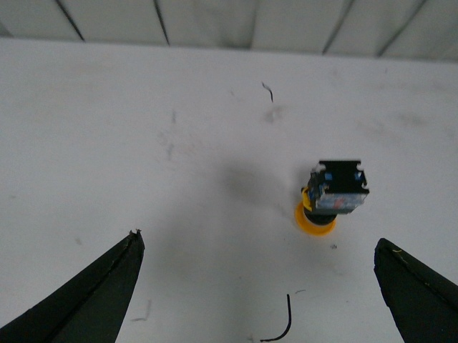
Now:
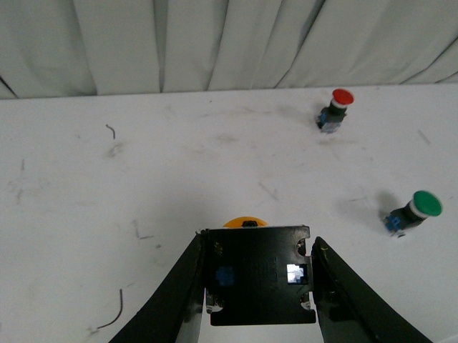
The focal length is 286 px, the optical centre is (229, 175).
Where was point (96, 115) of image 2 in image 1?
[251, 71]
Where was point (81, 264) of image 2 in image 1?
[238, 249]
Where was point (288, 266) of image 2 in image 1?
moved
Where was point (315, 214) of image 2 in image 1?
out of view
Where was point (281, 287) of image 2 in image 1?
moved
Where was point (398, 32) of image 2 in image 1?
out of view
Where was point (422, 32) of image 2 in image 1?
out of view
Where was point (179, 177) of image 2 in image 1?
hidden
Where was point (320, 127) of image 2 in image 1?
out of view
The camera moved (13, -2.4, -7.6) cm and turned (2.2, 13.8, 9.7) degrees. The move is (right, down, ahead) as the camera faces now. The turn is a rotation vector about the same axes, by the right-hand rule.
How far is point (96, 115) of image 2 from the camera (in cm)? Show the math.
Same point in image 1: (251, 71)
Lens distortion: small
With the camera's turn undone = (251, 71) rotated by (-2.2, -13.8, -9.7) degrees = (165, 85)
Shift in x = 165 - 96 = 69 px
Pixels from centre = 165 - 229 = -64 px
Depth = (focal length · move right - pixels from centre · move ahead) / shift = (286 · 13 - (-64) · (-7.6)) / 69 = (3718 - 486.4) / 69 = 3231.6 / 69 = 46.8 cm
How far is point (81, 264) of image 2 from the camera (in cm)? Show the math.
Same point in image 1: (238, 249)
Lens distortion: small
With the camera's turn undone = (238, 249) rotated by (-2.2, -13.8, -9.7) degrees = (182, 265)
Shift in x = 182 - 81 = 101 px
Pixels from centre = 182 - 229 = -47 px
Depth = (focal length · move right - pixels from centre · move ahead) / shift = (286 · 13 - (-47) · (-7.6)) / 101 = (3718 - 357.2) / 101 = 3360.8 / 101 = 33.3 cm
